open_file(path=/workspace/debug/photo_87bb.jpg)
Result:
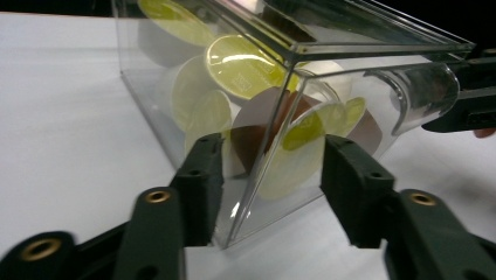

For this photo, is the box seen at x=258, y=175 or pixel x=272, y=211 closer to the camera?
box seen at x=258, y=175
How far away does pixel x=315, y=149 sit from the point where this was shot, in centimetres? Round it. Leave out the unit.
10
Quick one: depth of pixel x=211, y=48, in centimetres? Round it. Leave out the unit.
9
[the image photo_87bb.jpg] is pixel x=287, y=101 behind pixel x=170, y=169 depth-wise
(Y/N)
N
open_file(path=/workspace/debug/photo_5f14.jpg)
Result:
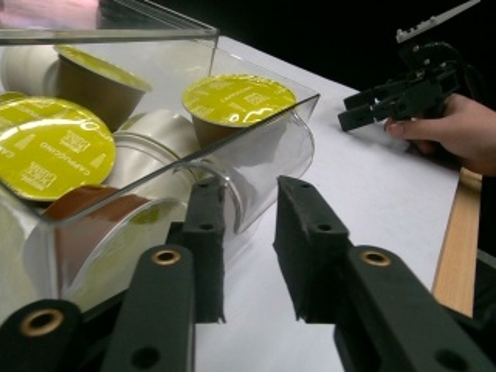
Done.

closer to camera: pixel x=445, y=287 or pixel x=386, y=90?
pixel x=445, y=287
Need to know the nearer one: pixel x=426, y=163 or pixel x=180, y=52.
pixel x=180, y=52
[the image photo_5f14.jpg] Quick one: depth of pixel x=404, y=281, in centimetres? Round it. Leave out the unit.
6
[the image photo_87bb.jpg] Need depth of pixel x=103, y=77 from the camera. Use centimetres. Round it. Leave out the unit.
23
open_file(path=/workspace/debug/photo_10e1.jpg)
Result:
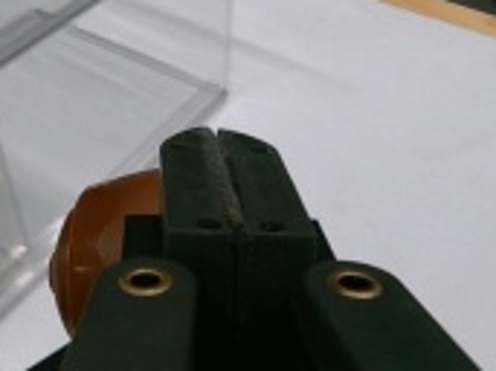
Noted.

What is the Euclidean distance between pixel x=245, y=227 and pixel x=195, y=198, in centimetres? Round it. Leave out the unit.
1
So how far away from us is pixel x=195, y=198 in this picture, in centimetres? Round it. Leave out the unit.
9
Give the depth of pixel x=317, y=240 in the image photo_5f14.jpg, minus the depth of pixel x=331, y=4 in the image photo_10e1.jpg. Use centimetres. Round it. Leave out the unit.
-35
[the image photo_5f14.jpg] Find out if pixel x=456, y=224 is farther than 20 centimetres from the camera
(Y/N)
Y
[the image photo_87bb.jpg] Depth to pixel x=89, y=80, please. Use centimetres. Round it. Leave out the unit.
22
